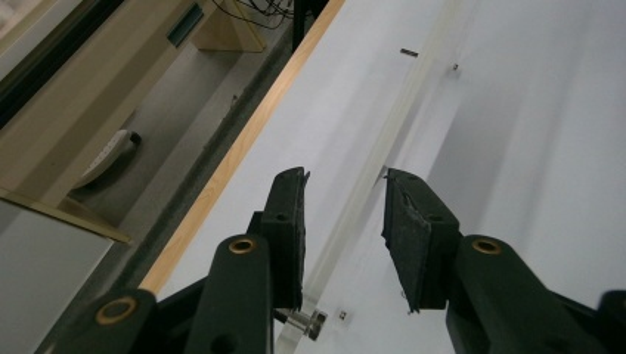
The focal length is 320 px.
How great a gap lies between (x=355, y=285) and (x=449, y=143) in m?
0.18

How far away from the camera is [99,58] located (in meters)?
1.13

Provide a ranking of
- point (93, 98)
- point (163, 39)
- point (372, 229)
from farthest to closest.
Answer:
point (163, 39) → point (93, 98) → point (372, 229)

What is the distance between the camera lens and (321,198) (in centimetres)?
37.2

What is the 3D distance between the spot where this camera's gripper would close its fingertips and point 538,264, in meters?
0.23

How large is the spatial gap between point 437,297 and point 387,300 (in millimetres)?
229

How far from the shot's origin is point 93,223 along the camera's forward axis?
1253 mm

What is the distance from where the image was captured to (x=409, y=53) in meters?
0.43

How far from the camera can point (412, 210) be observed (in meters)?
0.08

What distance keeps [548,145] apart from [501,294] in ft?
1.03

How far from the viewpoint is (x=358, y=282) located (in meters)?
0.31

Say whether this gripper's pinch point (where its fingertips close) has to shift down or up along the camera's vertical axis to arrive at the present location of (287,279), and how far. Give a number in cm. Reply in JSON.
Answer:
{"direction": "down", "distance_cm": 1.8}

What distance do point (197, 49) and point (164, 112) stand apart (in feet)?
1.66

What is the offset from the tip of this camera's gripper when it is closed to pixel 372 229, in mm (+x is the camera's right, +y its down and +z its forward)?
(51, 46, 215)

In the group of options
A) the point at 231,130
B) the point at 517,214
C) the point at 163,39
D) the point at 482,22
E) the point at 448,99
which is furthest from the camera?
the point at 231,130

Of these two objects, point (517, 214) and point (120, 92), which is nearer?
point (517, 214)

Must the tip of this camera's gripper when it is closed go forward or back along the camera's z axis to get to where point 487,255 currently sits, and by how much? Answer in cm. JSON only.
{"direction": "back", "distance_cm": 4.8}

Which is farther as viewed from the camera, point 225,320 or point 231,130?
point 231,130

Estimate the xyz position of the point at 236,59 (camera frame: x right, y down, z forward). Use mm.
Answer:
(-419, -643, 1751)

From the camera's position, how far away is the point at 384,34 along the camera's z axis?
46.9 centimetres

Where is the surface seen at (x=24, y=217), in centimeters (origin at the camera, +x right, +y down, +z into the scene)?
(-94.8, 13.3, 104.3)

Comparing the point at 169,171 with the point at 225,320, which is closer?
the point at 225,320

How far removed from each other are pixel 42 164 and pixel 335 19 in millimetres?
1119

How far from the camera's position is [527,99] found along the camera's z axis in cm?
33.0

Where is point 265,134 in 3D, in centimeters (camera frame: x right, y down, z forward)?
(-7.0, -6.1, 46.1)

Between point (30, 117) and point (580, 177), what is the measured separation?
4.500 ft

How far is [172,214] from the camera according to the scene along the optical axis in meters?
1.35
